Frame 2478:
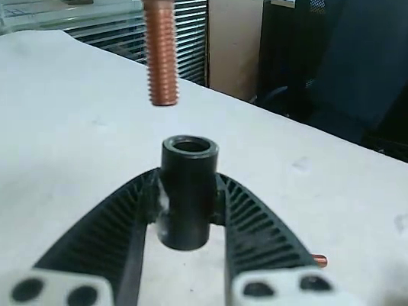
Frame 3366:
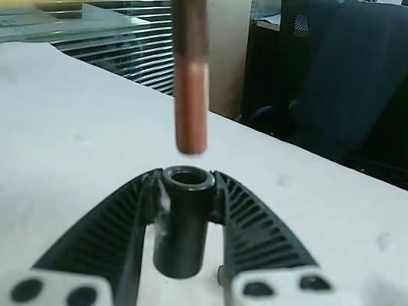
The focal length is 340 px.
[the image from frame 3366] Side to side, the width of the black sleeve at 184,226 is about 0.8 inches.
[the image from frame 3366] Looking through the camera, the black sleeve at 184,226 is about 4.8 inches away.
